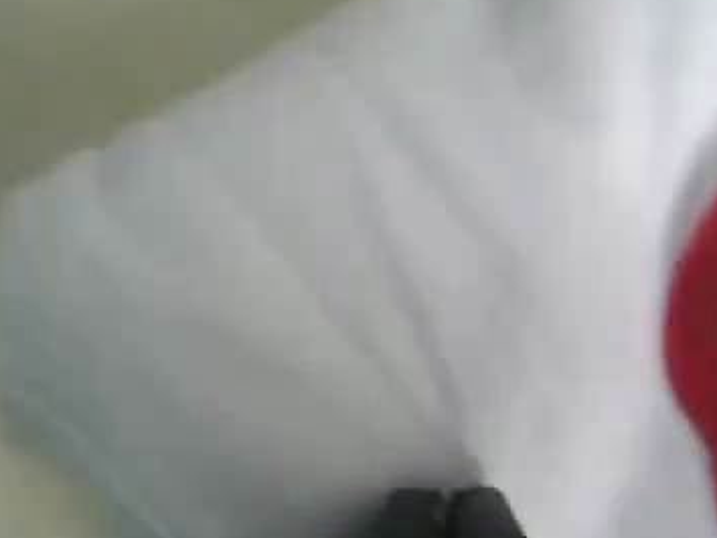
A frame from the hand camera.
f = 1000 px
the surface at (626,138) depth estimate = 0.124 meters
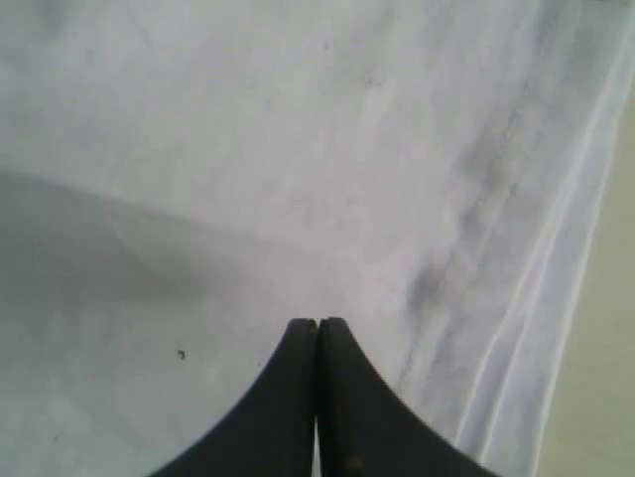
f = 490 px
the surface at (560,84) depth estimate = 0.144 meters
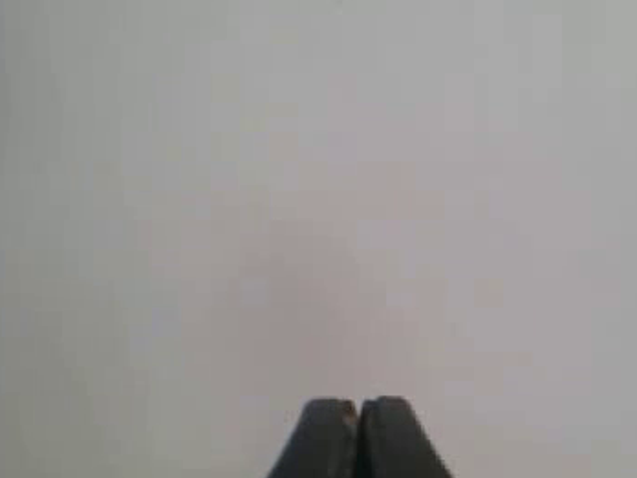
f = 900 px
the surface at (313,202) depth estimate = 0.617 meters
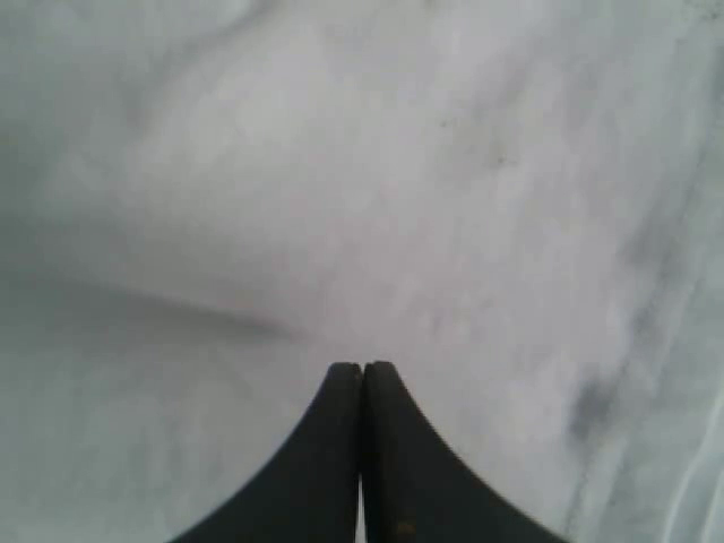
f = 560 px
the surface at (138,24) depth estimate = 0.178 meters
